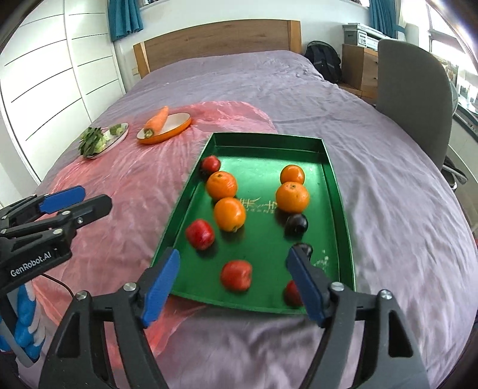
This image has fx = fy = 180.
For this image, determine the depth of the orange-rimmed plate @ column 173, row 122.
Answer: 51.2 cm
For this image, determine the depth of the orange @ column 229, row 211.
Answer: 21.8 cm
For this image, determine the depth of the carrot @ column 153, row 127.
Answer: 44.2 cm
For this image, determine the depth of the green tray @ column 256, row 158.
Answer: 33.1 cm
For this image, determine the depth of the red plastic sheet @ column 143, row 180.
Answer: 32.5 cm
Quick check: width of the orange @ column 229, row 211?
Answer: 3.9 cm
